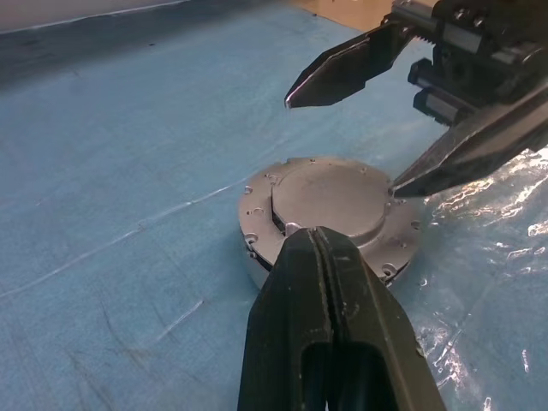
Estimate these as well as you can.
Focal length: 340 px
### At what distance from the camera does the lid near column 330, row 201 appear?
Approximately 15.9cm.

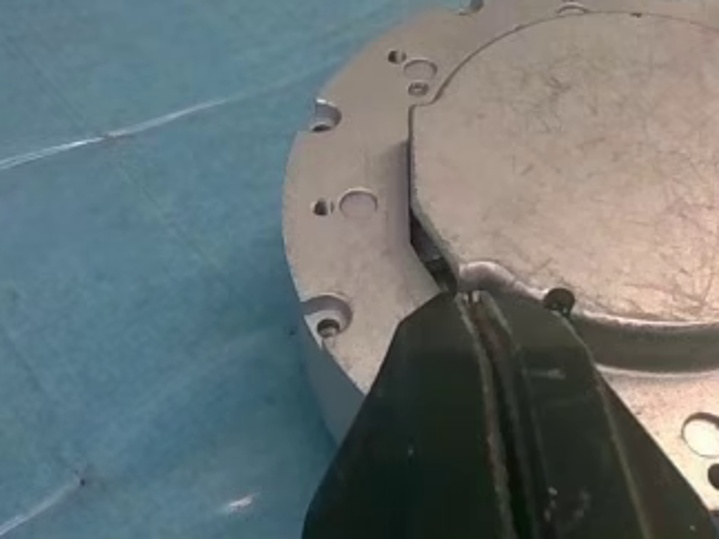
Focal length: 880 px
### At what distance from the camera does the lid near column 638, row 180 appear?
Approximately 11.5cm.

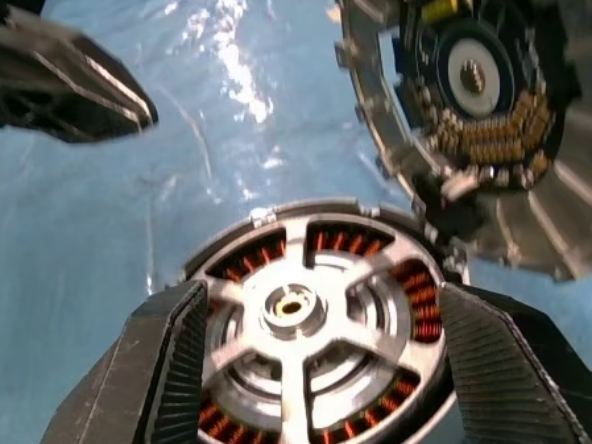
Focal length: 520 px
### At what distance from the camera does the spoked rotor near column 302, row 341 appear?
Approximately 13.4cm.

